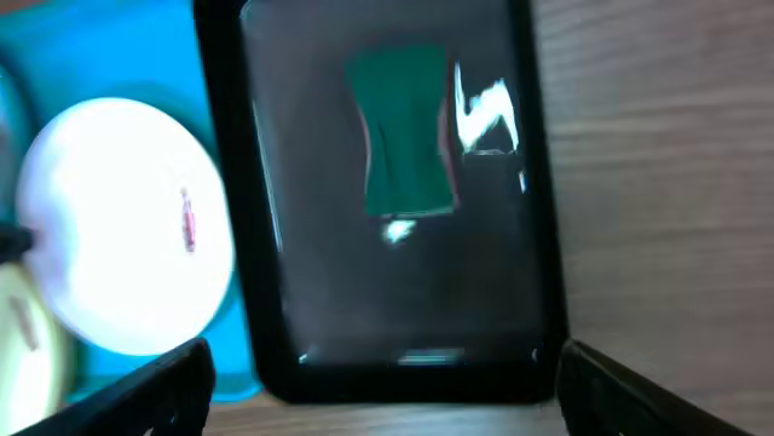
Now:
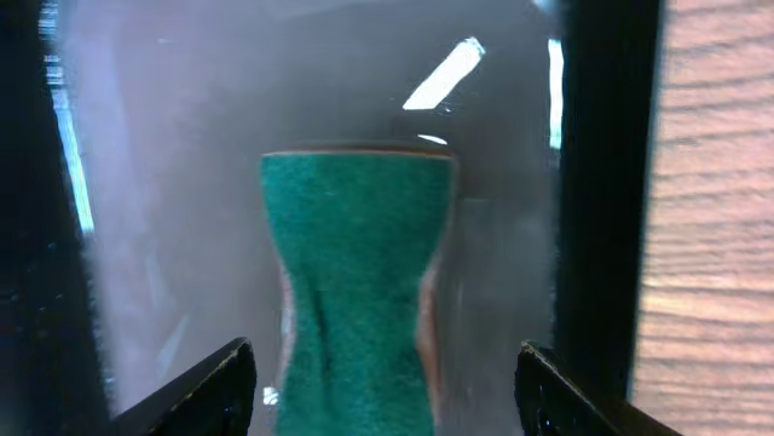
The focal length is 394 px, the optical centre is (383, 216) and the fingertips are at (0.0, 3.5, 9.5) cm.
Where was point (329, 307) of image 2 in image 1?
[387, 130]
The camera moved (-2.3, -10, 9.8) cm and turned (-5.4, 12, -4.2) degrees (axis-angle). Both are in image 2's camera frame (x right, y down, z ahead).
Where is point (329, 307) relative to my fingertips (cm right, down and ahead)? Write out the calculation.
In image 1: (387, 130)
Lens distortion: small
With the camera's turn undone = (387, 130) rotated by (5.4, -12, 4.2) degrees = (311, 85)
Disparity in y = 85 - 307 = -222 px
Pixels from centre = 85 - 216 = -131 px
Depth = (focal length · move down - pixels from centre · move ahead) / disparity = (394 · (-10) - (-131) · 9.8) / (-222) = (-3940 - (-1283.8)) / (-222) = -2656.2 / (-222) = 12.0 cm
Right of the camera = (x - centre x) · depth / focal length = (329 - 383) · 12.0 / 394 = -1.6 cm
Down from the camera = (y - centre y) · depth / focal length = (307 - 216) · 12.0 / 394 = 2.8 cm
From the fingertips = (right, down, depth) - fingertips = (-1.6, 2.8, 12.0) - (0.0, 3.5, 9.5) = (-1.6, -0.7, 2.5) cm
Between the fingers? no
